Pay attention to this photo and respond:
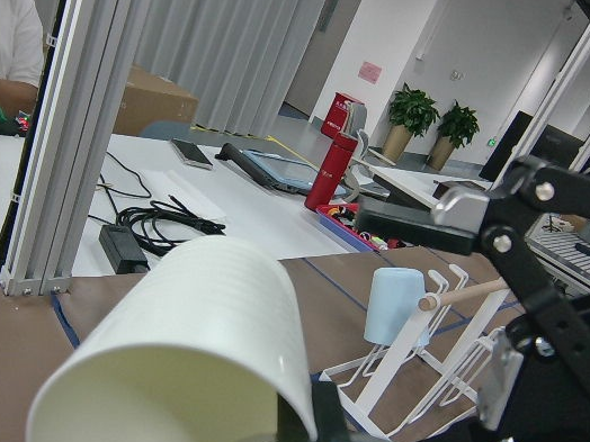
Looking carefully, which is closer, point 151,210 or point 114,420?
point 114,420

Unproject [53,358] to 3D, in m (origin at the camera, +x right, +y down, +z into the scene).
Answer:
(-0.231, 0.132, 0.490)

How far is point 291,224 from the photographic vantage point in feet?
4.21

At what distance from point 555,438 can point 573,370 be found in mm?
24

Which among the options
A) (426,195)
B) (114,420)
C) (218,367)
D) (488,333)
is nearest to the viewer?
(114,420)

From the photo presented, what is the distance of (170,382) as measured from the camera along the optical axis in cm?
17.9

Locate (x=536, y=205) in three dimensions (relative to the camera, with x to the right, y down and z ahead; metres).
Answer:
(0.074, -0.005, 0.164)

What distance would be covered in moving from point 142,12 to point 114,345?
0.41 metres

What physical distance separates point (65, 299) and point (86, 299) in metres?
0.02

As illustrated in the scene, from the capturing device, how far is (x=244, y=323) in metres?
0.13

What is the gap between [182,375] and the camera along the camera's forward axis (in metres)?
0.18

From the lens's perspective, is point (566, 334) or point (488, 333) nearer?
point (566, 334)

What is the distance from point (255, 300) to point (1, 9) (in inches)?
60.19

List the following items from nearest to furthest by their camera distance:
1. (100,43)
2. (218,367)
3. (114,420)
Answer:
1. (114,420)
2. (218,367)
3. (100,43)

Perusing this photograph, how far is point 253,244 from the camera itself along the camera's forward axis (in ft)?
0.62

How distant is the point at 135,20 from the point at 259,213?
0.81 m

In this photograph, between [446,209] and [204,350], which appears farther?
[446,209]

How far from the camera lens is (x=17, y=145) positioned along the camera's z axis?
3.435 feet

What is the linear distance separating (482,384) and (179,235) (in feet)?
2.75

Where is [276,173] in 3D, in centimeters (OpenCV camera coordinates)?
(-5.4, -13.6, 150.5)

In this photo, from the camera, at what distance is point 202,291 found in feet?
0.47

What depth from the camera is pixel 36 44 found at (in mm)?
1465

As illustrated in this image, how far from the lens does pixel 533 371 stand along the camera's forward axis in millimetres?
172
